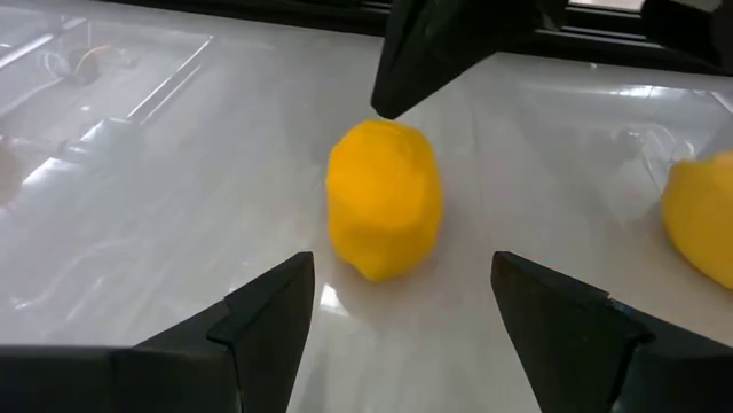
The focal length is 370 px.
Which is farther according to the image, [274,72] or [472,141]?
[274,72]

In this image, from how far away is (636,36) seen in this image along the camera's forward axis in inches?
11.53

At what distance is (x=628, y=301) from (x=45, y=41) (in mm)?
408

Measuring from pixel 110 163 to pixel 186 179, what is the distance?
43 mm

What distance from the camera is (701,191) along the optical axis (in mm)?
152

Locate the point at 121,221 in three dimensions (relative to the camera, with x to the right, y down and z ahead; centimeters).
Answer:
(-10.9, 0.5, 16.3)

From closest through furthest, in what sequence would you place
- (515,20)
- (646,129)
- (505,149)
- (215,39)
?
(515,20) → (505,149) → (646,129) → (215,39)

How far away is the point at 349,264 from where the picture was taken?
0.153m

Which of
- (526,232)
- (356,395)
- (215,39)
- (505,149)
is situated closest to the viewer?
(356,395)

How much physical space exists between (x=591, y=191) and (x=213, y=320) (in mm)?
196

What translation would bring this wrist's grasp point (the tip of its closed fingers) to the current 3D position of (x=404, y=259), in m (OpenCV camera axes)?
(0.003, -0.001, 0.030)

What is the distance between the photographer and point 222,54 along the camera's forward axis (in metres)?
0.279

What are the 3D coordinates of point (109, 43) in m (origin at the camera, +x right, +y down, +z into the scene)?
(-0.199, -0.128, 0.280)

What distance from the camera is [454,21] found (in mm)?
136

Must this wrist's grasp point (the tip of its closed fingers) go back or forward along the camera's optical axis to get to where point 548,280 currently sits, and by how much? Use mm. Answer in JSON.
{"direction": "back", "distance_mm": 26}

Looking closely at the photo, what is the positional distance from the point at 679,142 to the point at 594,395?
237 mm

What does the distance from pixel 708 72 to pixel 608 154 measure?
0.165 m

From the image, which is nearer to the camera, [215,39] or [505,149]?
[505,149]

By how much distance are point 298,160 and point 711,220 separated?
0.184 m

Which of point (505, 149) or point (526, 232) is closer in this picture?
point (526, 232)

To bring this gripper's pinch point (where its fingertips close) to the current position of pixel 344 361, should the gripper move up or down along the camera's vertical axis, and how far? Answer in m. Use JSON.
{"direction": "down", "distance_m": 0.033}

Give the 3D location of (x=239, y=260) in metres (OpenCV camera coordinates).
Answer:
(-0.054, 0.021, 0.154)

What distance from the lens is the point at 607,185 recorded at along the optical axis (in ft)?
0.651

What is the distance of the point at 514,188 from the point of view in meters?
0.194

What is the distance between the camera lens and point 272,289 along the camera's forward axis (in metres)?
0.080

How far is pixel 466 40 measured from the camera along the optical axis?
5.65 inches

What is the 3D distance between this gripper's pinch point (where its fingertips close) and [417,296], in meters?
0.041
